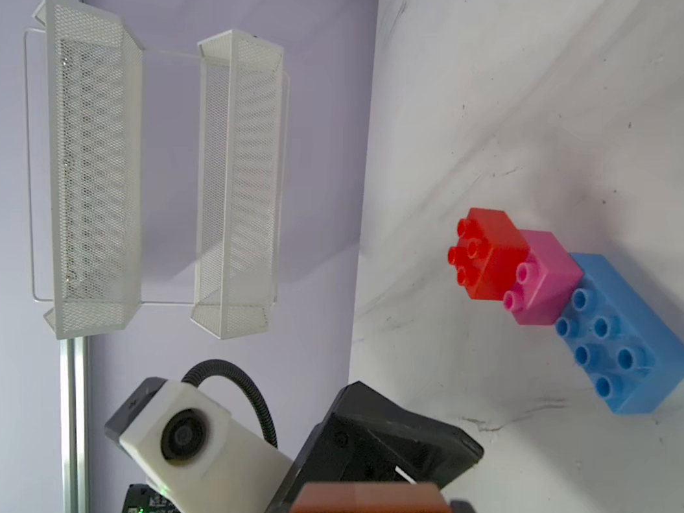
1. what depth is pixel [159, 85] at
Looks like 23.7 inches.
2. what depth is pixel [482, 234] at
Looks like 8.2 inches.
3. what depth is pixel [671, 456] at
Looks like 6.4 inches.
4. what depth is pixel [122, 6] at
Looks like 23.3 inches.
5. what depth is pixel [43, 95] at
Looks like 22.8 inches.
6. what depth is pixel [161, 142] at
Looks like 24.1 inches.
